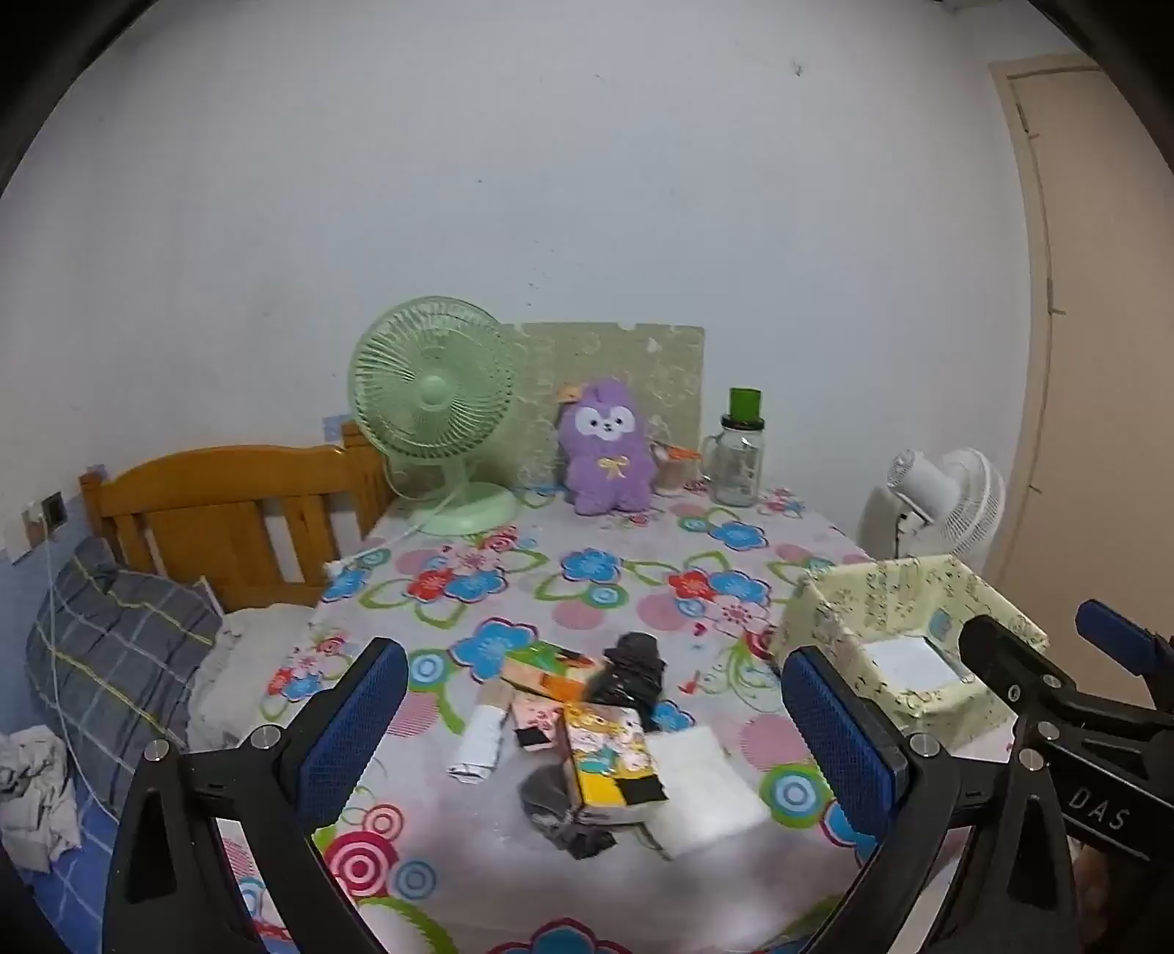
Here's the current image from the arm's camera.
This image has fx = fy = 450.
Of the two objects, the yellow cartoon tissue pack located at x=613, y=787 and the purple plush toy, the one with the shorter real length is the yellow cartoon tissue pack.
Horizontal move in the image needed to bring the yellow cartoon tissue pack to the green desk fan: left.
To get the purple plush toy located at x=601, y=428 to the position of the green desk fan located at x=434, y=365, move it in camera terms 20 centimetres left, 5 centimetres up and 19 centimetres back.
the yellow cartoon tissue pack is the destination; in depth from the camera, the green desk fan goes closer
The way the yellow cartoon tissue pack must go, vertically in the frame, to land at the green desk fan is up.
